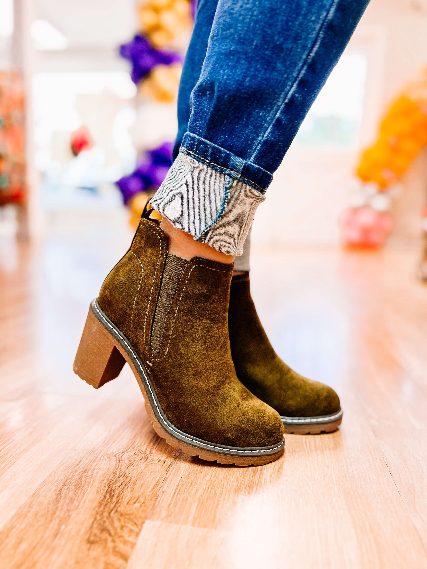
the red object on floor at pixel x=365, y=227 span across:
0.30 meters.
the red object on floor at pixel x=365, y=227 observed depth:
3.32 meters.
